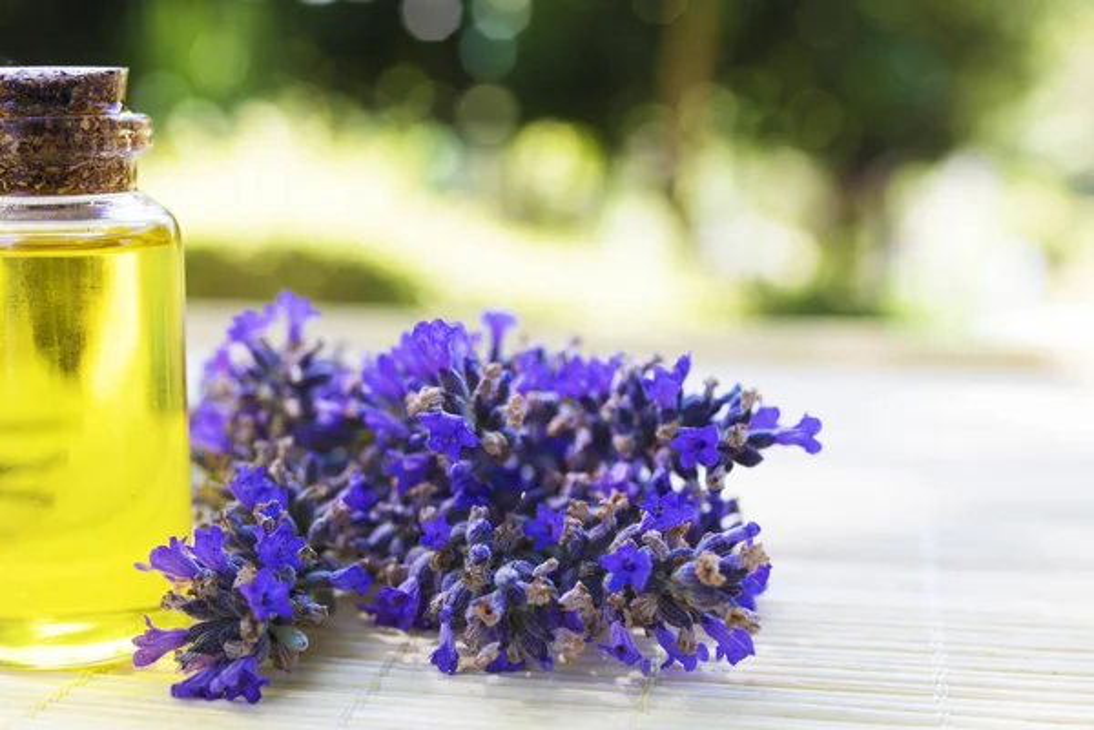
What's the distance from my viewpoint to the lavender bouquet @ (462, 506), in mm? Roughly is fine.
241 mm.
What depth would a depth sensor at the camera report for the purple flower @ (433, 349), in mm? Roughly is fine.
239 mm.
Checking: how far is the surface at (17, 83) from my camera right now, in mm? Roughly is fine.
226 mm.
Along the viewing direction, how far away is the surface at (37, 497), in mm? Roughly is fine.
234 mm.
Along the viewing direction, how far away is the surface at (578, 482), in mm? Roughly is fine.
248 mm.
